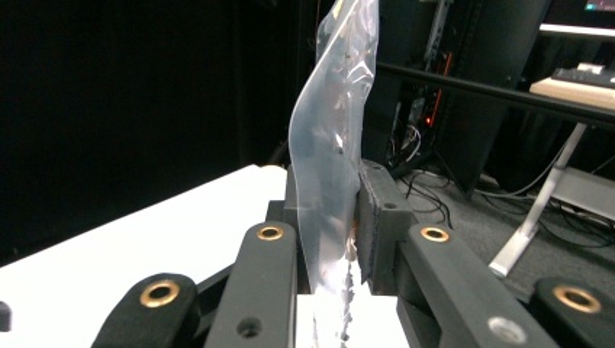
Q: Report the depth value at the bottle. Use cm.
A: not in the image
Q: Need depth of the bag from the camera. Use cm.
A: 8.2 cm
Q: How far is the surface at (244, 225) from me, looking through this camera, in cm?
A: 47.1 cm
